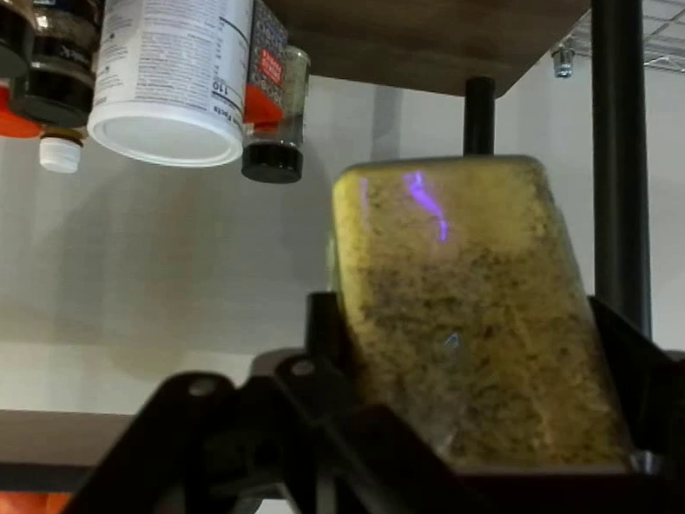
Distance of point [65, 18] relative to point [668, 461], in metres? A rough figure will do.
0.44 metres

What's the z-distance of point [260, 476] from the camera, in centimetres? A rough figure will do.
12 centimetres

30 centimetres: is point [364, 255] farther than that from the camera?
no

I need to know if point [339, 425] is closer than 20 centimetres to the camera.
yes

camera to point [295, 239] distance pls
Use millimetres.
726 millimetres

